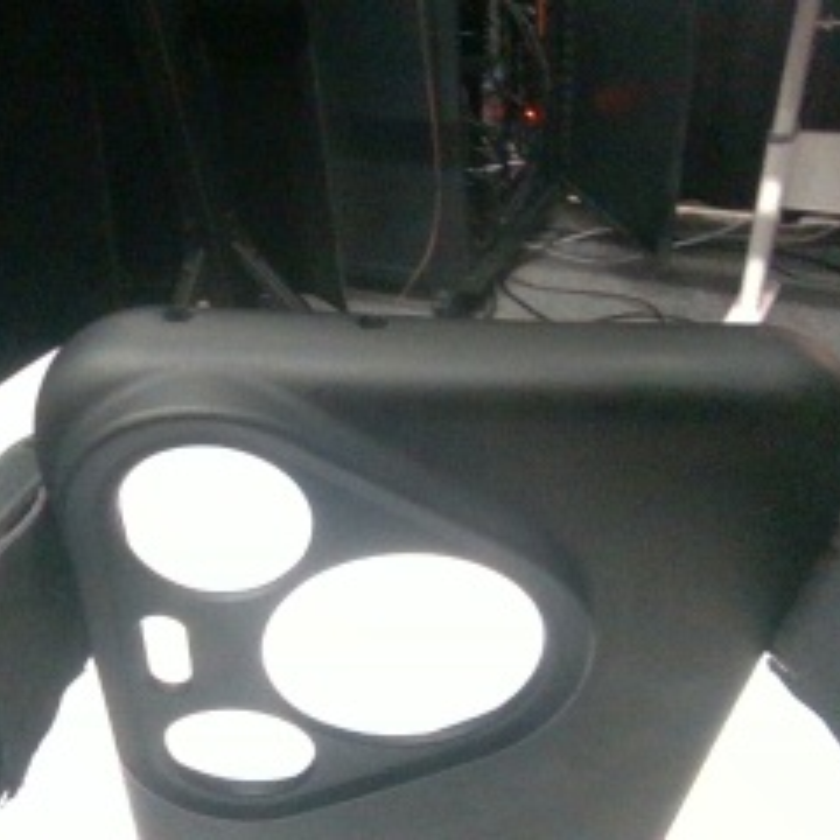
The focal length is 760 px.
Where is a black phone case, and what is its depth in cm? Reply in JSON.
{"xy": [442, 579], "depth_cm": 7.7}
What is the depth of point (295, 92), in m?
1.393
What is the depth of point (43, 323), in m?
1.323
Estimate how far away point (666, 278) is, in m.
1.785
